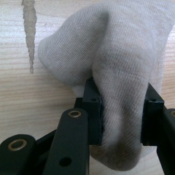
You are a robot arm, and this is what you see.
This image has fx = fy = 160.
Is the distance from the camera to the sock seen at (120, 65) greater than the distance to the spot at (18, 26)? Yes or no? no
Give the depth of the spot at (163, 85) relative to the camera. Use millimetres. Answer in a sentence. Seen from the camera, the spot at (163, 85) lies at a depth of 124 millimetres.
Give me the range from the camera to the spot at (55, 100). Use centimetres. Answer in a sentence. The camera sees the spot at (55, 100) at a depth of 11.5 centimetres.
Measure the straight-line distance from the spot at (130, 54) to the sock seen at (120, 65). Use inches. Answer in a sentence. Measured in 3D, the distance from the spot at (130, 54) to the sock seen at (120, 65) is 0.3 inches.
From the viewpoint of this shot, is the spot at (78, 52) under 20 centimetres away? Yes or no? yes
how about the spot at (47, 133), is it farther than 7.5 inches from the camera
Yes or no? no
